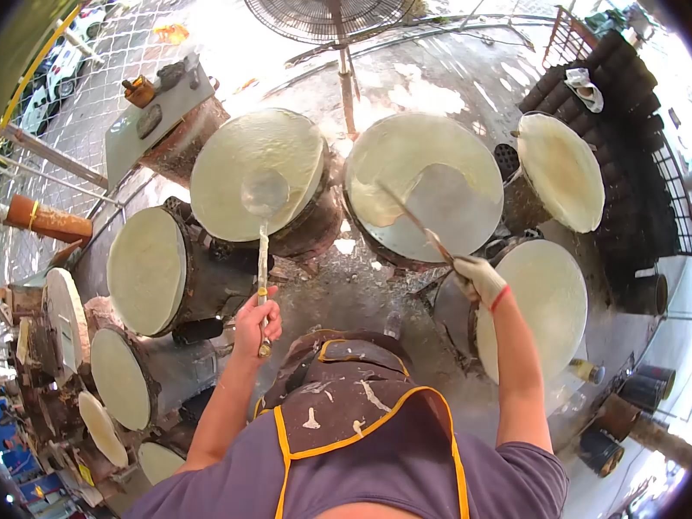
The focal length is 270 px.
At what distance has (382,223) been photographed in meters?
0.579

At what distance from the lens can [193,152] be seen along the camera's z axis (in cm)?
74.5

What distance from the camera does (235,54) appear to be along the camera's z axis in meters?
1.807

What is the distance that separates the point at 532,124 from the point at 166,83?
1185mm

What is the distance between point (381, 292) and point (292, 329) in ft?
1.664

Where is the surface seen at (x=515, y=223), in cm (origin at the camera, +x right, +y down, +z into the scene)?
(67.6, -14.4, 89.4)

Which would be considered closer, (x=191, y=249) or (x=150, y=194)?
(x=191, y=249)

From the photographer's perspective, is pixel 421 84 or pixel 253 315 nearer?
pixel 253 315

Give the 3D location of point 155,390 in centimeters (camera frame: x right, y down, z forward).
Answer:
(-61.9, 42.5, 61.9)

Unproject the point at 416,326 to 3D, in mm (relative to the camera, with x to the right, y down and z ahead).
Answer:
(377, 358, 1362)

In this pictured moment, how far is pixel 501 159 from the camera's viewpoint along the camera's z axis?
705 millimetres

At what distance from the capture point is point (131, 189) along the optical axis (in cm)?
166.4

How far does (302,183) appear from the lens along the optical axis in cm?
61.8

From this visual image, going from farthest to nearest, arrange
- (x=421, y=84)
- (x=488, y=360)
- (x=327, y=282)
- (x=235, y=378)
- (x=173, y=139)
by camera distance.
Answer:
(x=421, y=84) > (x=327, y=282) > (x=173, y=139) > (x=488, y=360) > (x=235, y=378)

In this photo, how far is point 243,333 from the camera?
0.370 metres

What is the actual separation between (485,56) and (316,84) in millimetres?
1587

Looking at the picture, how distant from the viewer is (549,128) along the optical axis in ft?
1.866

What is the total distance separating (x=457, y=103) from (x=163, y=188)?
2.227 metres

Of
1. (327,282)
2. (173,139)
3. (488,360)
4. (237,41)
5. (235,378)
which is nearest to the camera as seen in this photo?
(235,378)

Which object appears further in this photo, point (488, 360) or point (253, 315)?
point (488, 360)

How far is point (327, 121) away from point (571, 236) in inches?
76.40

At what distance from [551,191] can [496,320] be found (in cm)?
42.3

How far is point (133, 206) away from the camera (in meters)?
1.639
